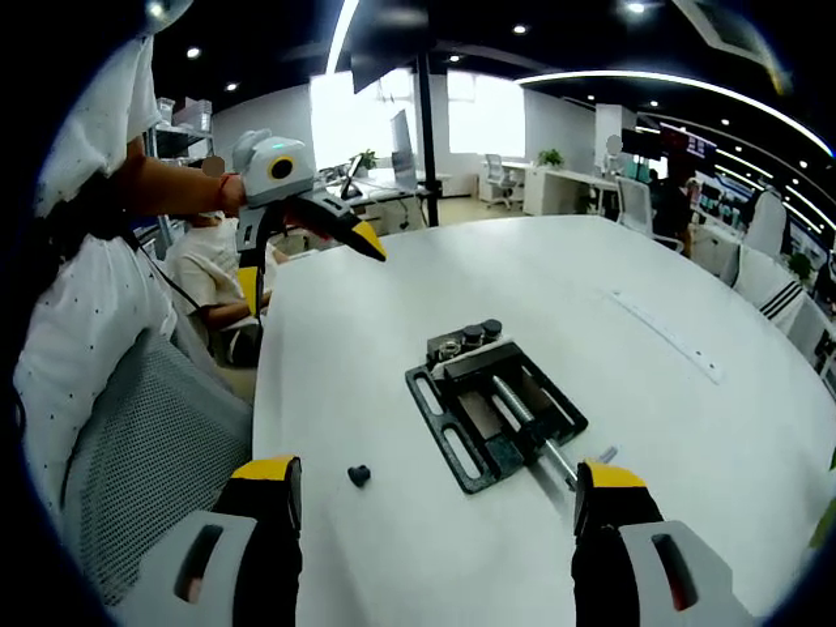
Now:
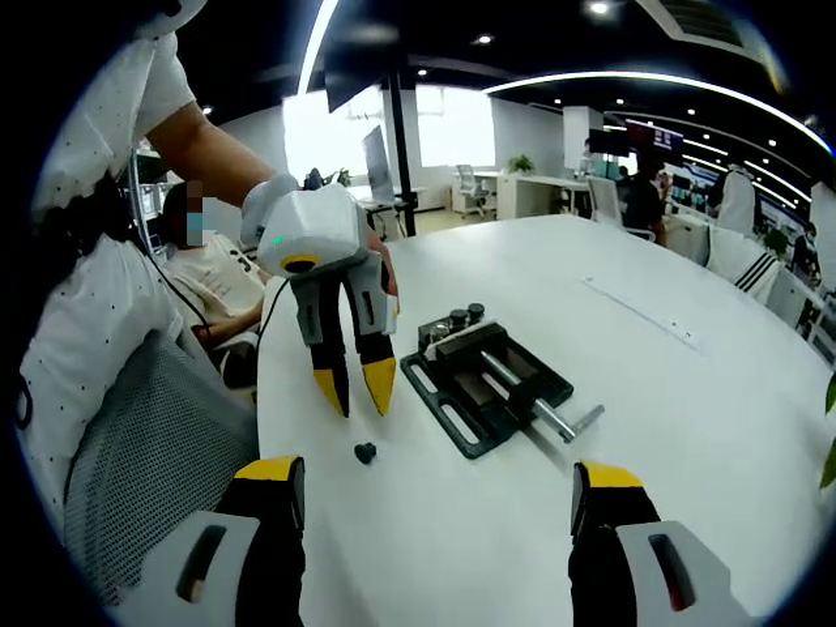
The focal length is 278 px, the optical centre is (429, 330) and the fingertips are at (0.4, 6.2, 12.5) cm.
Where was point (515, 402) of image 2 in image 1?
[523, 440]
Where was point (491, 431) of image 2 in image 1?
[494, 467]
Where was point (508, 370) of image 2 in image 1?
[521, 402]
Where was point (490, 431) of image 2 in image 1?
[492, 467]
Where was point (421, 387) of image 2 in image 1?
[425, 406]
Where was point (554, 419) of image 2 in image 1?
[563, 465]
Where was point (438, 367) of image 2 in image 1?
[445, 387]
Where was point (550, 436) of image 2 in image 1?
[556, 478]
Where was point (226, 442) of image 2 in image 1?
[222, 444]
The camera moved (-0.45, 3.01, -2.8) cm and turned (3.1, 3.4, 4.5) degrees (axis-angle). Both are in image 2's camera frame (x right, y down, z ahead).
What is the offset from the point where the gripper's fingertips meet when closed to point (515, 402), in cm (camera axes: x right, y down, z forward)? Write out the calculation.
Match in image 1: (523, 440)
Lens distortion: too large to triangulate
Depth by eye ≈ 23.0 cm
Right of the camera ≈ 7.5 cm
Down from the camera ≈ 6.3 cm
Offset = (right, down, depth) - fingertips = (7.5, 6.3, 23.0) - (0.4, 6.2, 12.5) = (7.1, 0.1, 10.5) cm
Would the fingertips close on that exact spot? no
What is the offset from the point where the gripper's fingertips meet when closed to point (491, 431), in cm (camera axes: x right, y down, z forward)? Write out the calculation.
Match in image 1: (494, 467)
Lens distortion: too large to triangulate
Depth by eye ≈ 22.9 cm
Right of the camera ≈ 5.4 cm
Down from the camera ≈ 8.9 cm
Offset = (right, down, depth) - fingertips = (5.4, 8.9, 22.9) - (0.4, 6.2, 12.5) = (5.0, 2.7, 10.4) cm
Would the fingertips close on that exact spot? no
